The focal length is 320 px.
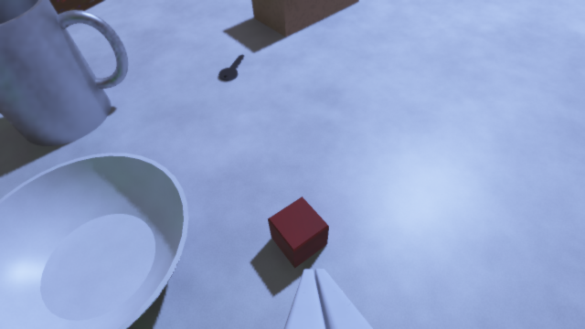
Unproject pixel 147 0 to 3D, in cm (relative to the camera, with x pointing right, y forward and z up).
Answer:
(-21.2, 47.3, 24.0)

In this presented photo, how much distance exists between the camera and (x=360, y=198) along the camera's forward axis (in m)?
0.25

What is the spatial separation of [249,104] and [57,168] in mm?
166

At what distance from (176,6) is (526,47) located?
1.460ft

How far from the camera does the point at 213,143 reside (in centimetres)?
28.8

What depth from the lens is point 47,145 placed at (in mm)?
294

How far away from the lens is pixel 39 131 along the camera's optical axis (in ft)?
0.92

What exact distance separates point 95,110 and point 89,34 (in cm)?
18.5

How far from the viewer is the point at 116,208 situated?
0.794 ft

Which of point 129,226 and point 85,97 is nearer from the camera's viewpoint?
point 129,226

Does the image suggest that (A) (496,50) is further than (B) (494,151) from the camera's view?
Yes

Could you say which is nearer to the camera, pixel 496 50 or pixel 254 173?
pixel 254 173

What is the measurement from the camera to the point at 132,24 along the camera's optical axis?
43.0 centimetres

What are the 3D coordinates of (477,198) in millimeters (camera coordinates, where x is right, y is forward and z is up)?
(139, 242, -26)

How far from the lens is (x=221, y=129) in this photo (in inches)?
11.78

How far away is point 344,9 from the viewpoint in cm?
43.3

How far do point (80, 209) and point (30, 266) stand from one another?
1.78 inches

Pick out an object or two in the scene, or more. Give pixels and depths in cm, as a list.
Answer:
- bowl (90,243): 22.7 cm
- key (230,70): 35.1 cm
- mug (52,73): 25.6 cm
- cube (298,231): 20.0 cm
